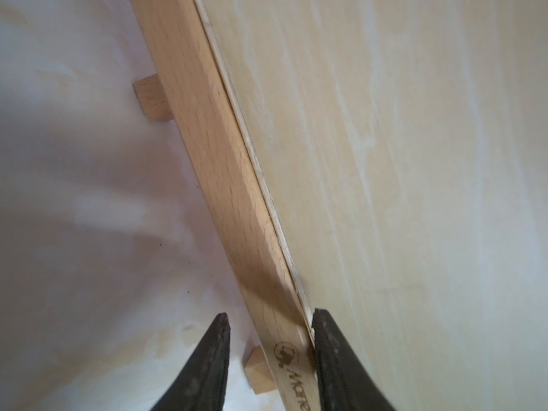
The surface at [340, 326] sits 99 mm from the camera.
Along the camera's viewing axis, the surface at [136, 111] is 109 mm out.
The segment joining the surface at [208, 308] and the surface at [68, 324] has a length of 59 mm.
